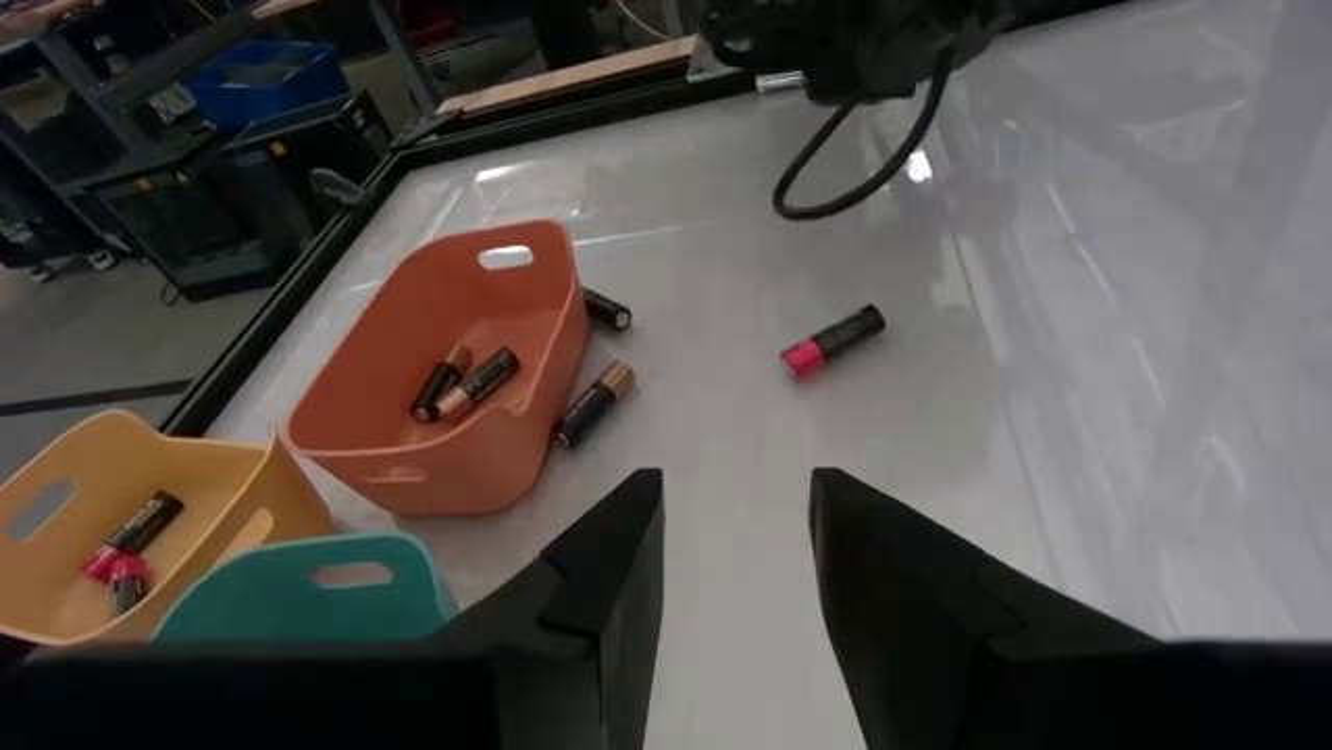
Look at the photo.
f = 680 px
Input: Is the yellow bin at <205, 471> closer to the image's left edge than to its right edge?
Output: yes
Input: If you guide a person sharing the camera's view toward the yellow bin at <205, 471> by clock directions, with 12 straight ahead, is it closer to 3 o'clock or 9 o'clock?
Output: 9 o'clock
